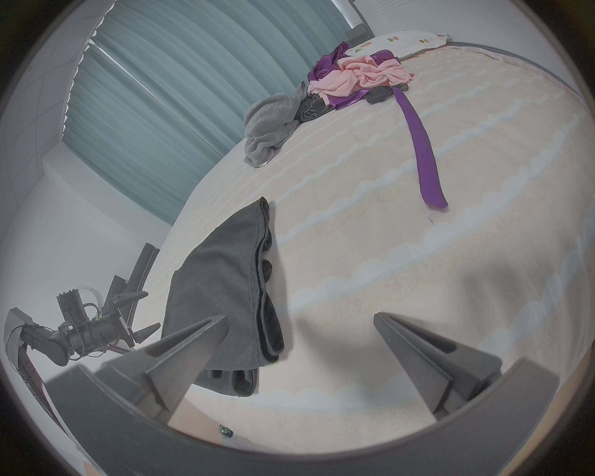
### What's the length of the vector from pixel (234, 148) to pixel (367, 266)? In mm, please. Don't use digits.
One thousand two hundred forty-seven millimetres.

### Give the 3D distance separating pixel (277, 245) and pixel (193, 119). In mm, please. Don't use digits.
One thousand seven hundred ninety millimetres.

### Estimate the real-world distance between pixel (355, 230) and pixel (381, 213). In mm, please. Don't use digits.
Twenty-five millimetres.

